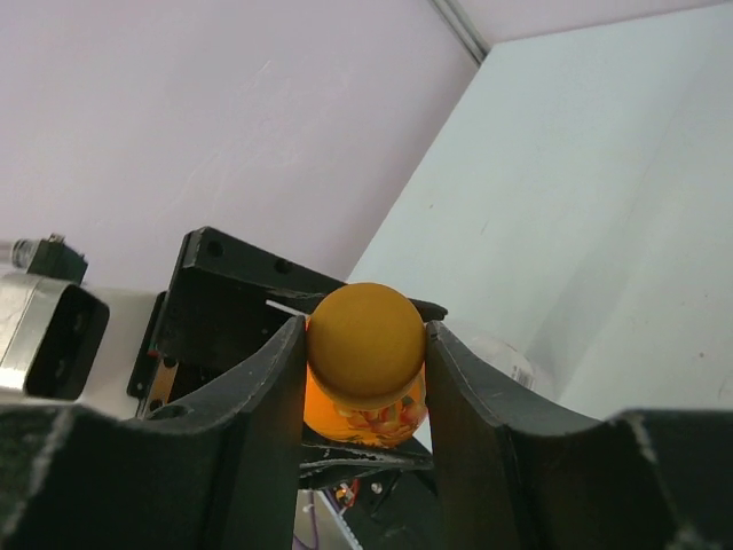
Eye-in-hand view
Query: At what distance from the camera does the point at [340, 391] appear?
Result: The depth is 138 mm.
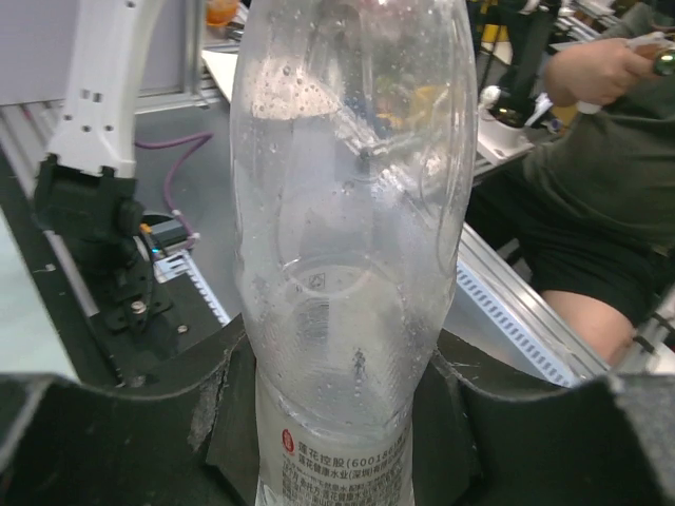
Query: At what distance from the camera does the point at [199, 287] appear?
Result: The depth is 504 mm.
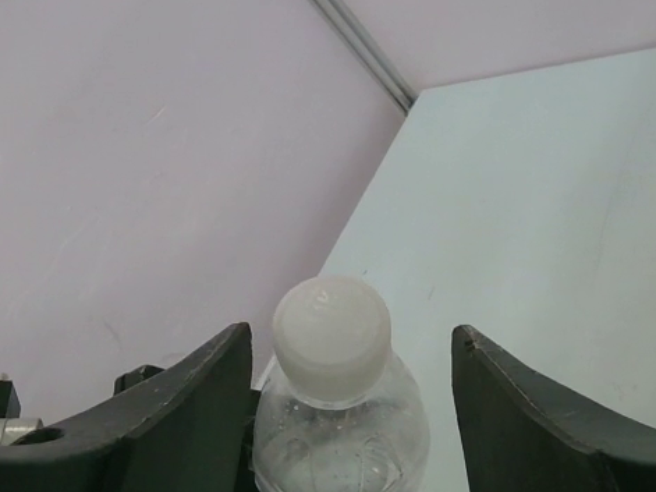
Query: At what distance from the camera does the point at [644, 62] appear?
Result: The depth is 675 mm.
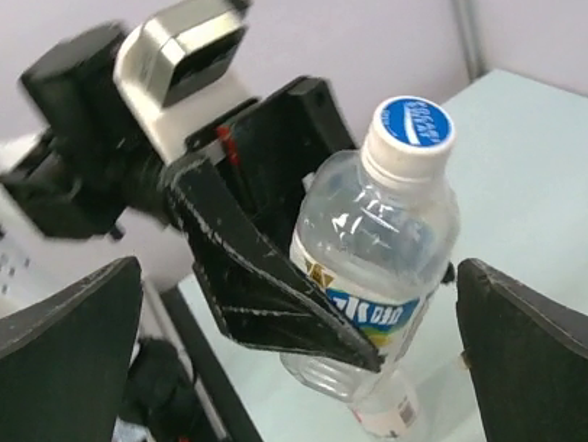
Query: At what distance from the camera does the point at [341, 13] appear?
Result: The depth is 922 mm.
